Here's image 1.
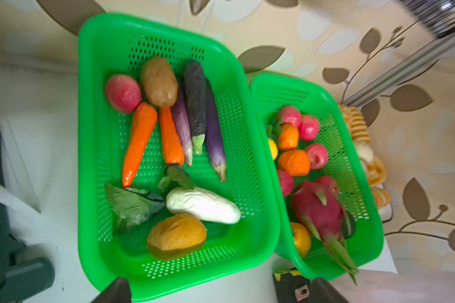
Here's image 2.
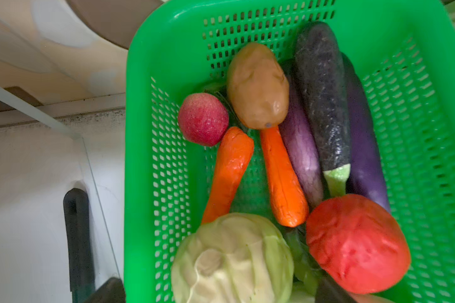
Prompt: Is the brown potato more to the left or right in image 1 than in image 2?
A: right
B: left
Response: B

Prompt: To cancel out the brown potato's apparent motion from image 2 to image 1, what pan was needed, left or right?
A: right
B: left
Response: B

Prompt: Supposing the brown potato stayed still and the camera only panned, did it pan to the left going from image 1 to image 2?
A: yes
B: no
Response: A

